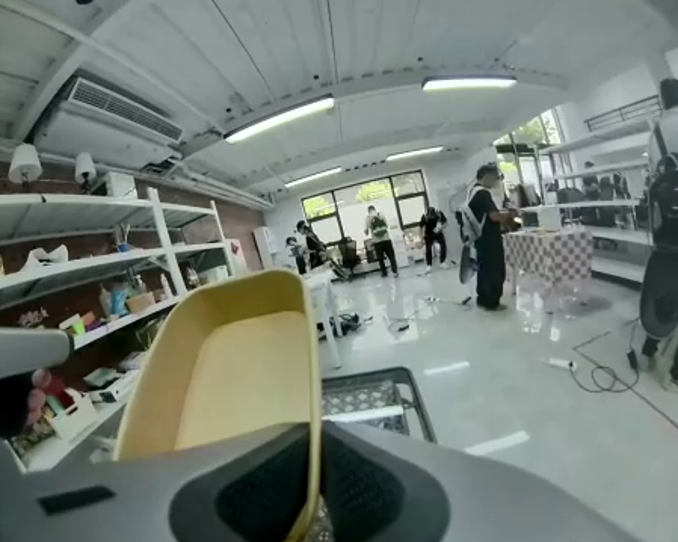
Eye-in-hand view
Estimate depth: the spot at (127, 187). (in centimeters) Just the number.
139.0
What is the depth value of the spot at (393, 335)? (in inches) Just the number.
91.5
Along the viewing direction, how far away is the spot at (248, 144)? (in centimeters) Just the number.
326.4
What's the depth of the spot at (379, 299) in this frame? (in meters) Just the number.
3.749
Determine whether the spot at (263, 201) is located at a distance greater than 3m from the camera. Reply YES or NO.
YES.
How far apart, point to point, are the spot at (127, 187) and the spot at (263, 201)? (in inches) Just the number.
157.4
